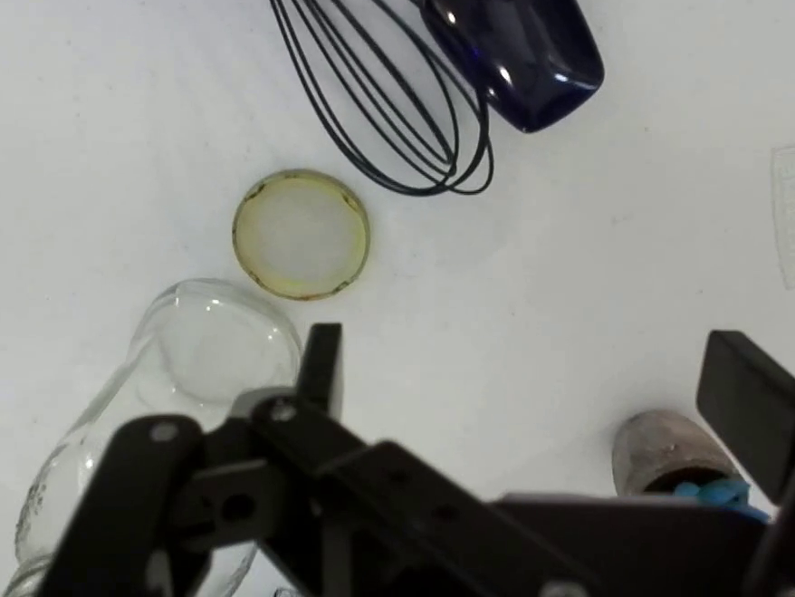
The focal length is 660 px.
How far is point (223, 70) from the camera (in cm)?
29.5
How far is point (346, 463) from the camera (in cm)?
9.3
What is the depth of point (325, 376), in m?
0.128
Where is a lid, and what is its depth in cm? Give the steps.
Location: (301, 236)
Edge pixels: (233, 235), (368, 235)
Span in pixels = 368 - 233 = 135 px
Real span: about 6.7 cm
Distance = focal length * real span / span in pixels = 660 * 6.7 / 135 = 32.8 cm
